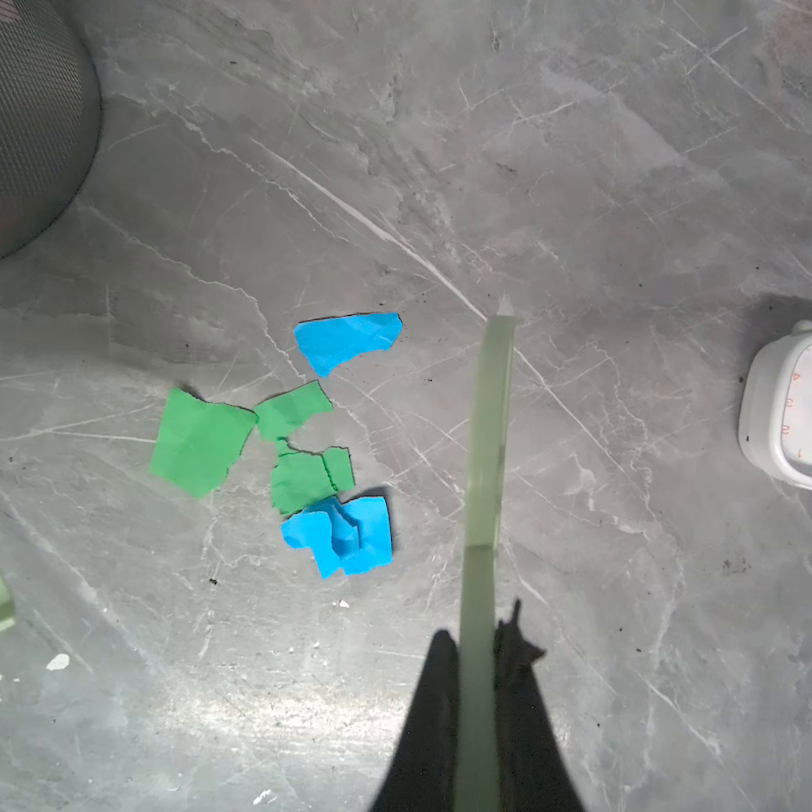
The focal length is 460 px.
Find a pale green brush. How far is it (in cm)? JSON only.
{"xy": [477, 717], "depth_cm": 7.2}
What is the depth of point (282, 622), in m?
0.289
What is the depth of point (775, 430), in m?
0.276
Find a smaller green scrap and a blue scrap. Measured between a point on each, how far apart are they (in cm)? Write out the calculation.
Smaller green scrap: at (201, 430), depth ≈ 30.1 cm
Blue scrap: at (333, 342), depth ≈ 31.2 cm
Offset in the image plane ≈ 10.1 cm
Depth offset = 31.2 - 30.1 = 1.1 cm
Straight-line distance = √(offset in the image plane² + depth offset²) = √(10.1² + 1.1²) = 10.2 cm
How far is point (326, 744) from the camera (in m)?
0.281
